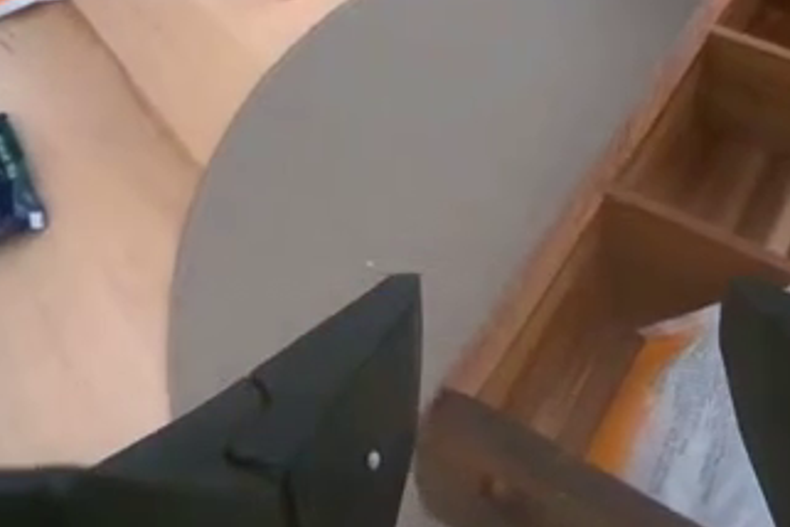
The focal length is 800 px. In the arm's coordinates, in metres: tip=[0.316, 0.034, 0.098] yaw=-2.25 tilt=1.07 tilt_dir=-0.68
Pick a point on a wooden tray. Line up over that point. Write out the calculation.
Wooden tray: pixel (754, 171)
Spot straight below the gripper: (563, 461)
Gap right in the picture ≈ 0.072 m
Gap up in the picture ≈ 0.119 m
Picture right, in the arm's axes = (cos(yaw), sin(yaw)) = (cos(-2.25), sin(-2.25)) = (-0.628, -0.778)
Picture up, in the arm's axes = (-sin(yaw), cos(yaw)) = (0.778, -0.628)
Move = gap right × picture right + gap up × picture up = 0.072 × (-0.628, -0.778) + 0.119 × (0.778, -0.628) = (0.047, -0.131) m
New position = tip + move = (0.316, 0.034) + (0.047, -0.131) = (0.363, -0.097) m
Length of the move = √(0.047² + (-0.131)²) = 0.139 m
Lined up to begin with (within 0.02 m)? 0.139 ≥ 0.02, so no
